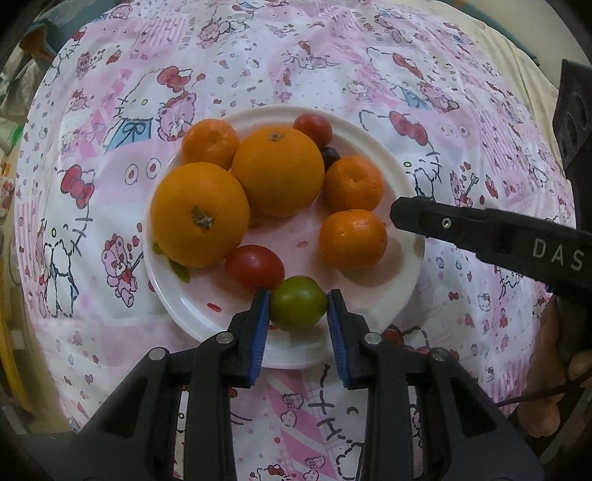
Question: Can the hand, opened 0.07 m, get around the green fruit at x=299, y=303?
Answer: Yes.

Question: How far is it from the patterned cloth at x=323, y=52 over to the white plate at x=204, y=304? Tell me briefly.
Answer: Estimated: 0.317 m.

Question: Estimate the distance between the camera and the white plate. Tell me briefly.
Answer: Maybe 0.128 m.

